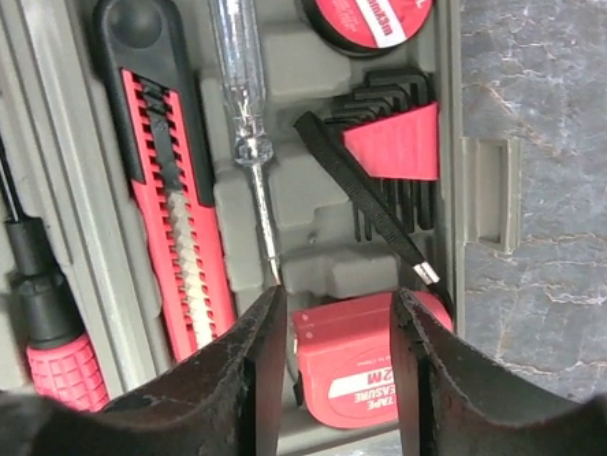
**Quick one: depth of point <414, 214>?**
0.198 m.

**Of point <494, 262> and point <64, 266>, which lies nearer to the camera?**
Point <64, 266>.

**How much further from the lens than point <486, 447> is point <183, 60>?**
0.113 m.

